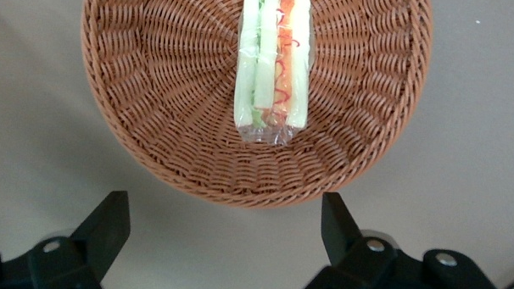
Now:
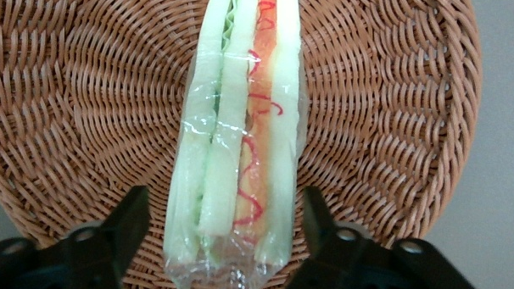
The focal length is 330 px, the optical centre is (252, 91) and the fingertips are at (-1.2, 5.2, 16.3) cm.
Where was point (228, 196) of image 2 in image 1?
[269, 89]
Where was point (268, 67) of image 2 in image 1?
[289, 18]
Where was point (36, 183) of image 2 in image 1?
[129, 111]
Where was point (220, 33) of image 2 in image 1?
out of view
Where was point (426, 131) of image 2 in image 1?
[398, 65]
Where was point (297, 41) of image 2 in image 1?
[308, 2]
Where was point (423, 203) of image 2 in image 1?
[395, 113]
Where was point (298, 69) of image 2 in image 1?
[309, 20]
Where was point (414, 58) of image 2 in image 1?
[389, 14]
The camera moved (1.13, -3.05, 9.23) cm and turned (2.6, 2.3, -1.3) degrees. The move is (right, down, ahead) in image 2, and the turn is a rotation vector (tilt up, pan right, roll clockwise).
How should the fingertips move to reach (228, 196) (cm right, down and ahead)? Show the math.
Match in image 1: (269, 89)
Lens distortion: small
Without the rotation = (269, 89) rotated by (-2.6, -2.3, 1.3) degrees = (256, 104)
Parallax in y = 104 - 196 = -92 px
Pixels from centre = 104 - 91 = 13 px
Depth = (focal length · move down - pixels from centre · move ahead) / parallax = (330 · (-3.05) - 13 · 9.23) / (-92) = (-1006.5 - 119.99) / (-92) = -1126.49 / (-92) = 12.2 cm
Right of the camera = (x - centre x) · depth / focal length = (228 - 252) · 12.2 / 330 = -0.9 cm
Down from the camera = (y - centre y) · depth / focal length = (196 - 91) · 12.2 / 330 = 3.9 cm
Offset = (right, down, depth) - fingertips = (-0.9, 3.9, 12.2) - (-1.2, 5.2, 16.3) = (0.3, -1.3, -4.1) cm
Would closing now pinch that exact spot? no
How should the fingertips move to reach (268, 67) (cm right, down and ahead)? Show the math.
Match in image 1: (289, 18)
Lens distortion: small
Without the rotation = (289, 18) rotated by (-2.6, -2.3, 1.3) degrees = (277, 35)
Parallax in y = 35 - 67 = -32 px
Pixels from centre = 35 - 91 = -56 px
Depth = (focal length · move down - pixels from centre · move ahead) / parallax = (330 · (-3.05) - (-56) · 9.23) / (-32) = (-1006.5 - (-516.88)) / (-32) = -489.62 / (-32) = 15.3 cm
Right of the camera = (x - centre x) · depth / focal length = (268 - 252) · 15.3 / 330 = 0.7 cm
Down from the camera = (y - centre y) · depth / focal length = (67 - 91) · 15.3 / 330 = -1.1 cm
Offset = (right, down, depth) - fingertips = (0.7, -1.1, 15.3) - (-1.2, 5.2, 16.3) = (1.9, -6.3, -1.0) cm
Would closing now pinch that exact spot? no
